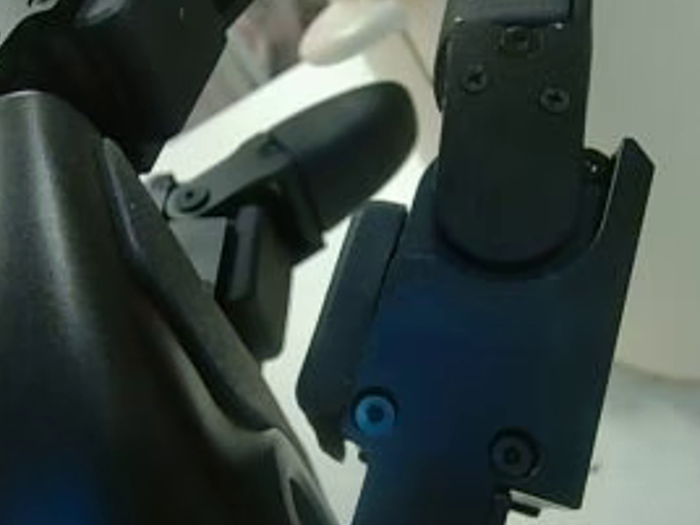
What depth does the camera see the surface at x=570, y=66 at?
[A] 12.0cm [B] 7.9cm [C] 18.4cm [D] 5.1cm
B
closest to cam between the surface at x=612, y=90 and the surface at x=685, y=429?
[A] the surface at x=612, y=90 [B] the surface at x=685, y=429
A
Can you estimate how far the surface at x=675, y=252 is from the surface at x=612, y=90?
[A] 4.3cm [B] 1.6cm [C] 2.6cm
A
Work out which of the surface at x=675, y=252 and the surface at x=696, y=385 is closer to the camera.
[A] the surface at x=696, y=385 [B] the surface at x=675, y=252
B
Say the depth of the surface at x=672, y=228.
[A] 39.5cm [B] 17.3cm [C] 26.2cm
B
